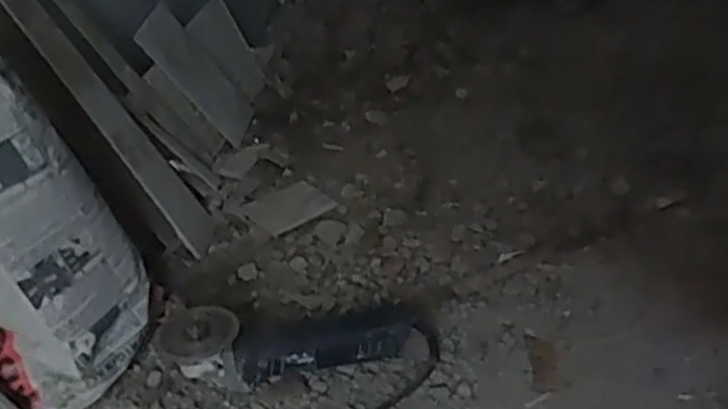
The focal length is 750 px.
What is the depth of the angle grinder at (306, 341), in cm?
92.8
